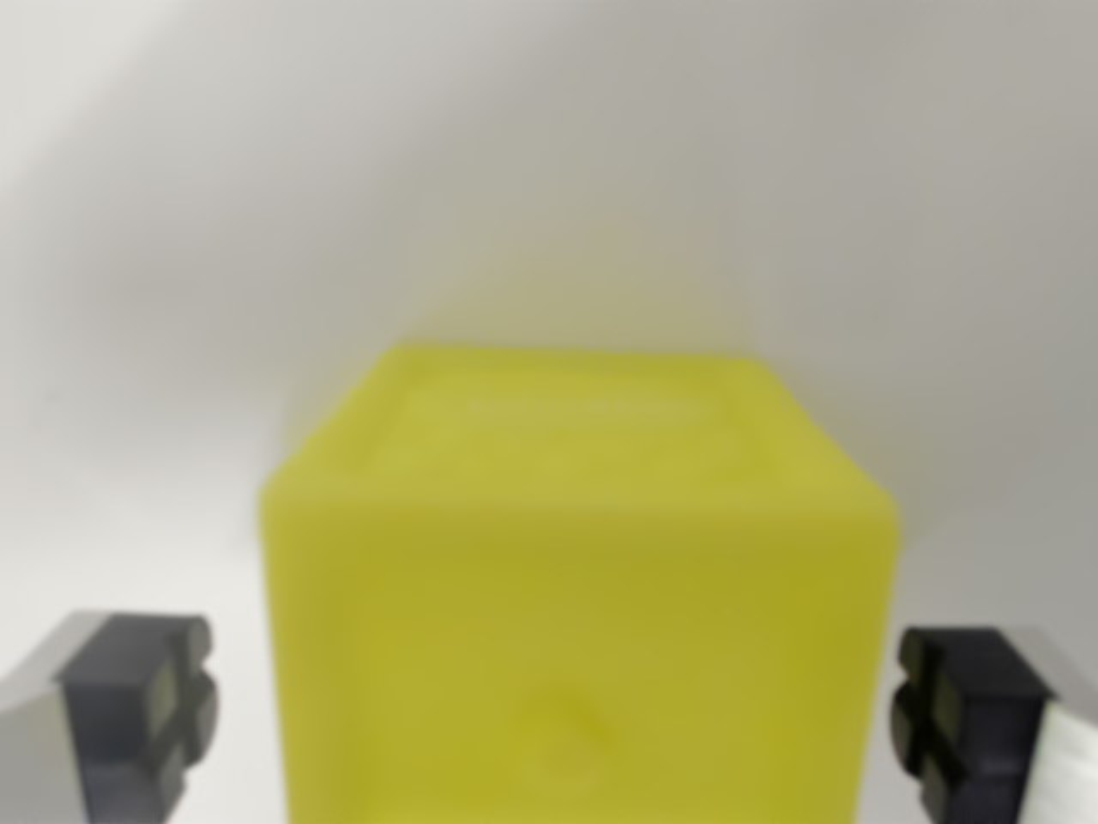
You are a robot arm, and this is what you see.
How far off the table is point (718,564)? 53mm
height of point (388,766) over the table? 54mm
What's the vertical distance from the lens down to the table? 122mm
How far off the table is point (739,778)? 52mm
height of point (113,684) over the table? 46mm
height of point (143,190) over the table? 0mm
